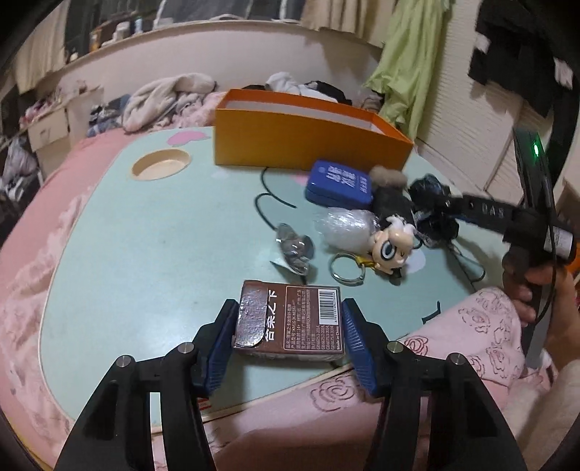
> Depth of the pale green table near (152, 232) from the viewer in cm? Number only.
15.6
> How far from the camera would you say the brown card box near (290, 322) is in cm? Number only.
10.4
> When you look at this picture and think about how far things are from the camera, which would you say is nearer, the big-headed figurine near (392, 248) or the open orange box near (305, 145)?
big-headed figurine
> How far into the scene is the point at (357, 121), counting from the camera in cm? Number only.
32.9
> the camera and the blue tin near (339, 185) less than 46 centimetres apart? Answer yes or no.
yes
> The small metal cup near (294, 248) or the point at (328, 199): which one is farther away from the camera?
point at (328, 199)
